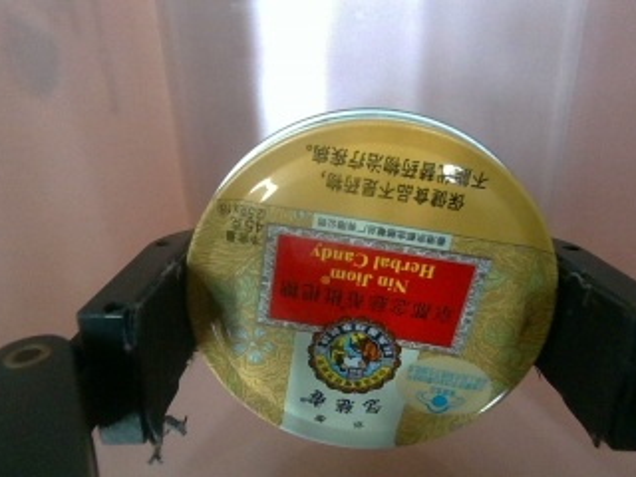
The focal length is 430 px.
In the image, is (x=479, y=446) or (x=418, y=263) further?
(x=479, y=446)

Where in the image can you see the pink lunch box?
(24, 199)

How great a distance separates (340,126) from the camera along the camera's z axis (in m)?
0.07

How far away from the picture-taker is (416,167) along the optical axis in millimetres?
72

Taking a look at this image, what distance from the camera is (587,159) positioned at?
153 millimetres

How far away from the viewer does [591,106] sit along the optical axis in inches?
5.77

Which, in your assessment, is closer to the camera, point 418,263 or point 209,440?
point 418,263

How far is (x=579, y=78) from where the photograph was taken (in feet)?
0.47

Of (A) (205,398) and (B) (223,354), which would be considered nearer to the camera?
(B) (223,354)

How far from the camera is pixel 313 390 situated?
3.38 inches

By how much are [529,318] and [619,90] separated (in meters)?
0.11

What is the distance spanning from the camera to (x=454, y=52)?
0.15m

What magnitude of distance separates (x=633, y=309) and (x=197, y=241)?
7.3 centimetres

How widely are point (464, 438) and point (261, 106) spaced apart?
179 mm

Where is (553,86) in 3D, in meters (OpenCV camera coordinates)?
(0.080, -0.052, 0.146)

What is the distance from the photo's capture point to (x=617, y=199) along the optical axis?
15.7cm

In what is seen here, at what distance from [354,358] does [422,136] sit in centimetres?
4.3

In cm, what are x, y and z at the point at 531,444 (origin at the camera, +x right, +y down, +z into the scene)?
(10.2, 9.9, 20.6)
